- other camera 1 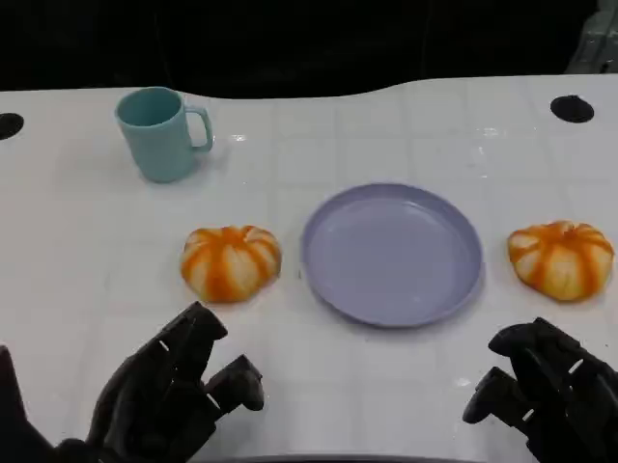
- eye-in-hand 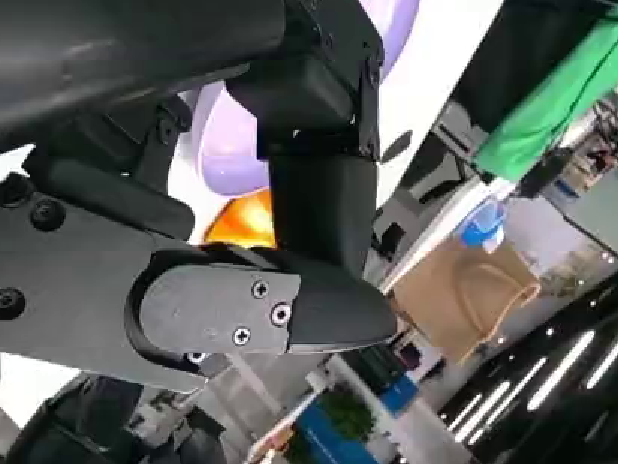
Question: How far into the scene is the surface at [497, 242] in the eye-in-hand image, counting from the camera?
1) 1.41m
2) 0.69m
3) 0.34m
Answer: 1

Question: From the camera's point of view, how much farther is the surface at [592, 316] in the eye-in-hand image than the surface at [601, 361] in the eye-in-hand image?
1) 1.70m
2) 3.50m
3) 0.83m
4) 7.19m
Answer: 3

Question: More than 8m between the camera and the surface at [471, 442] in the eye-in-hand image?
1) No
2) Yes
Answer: 1

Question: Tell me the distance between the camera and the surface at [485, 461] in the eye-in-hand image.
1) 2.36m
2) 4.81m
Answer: 2

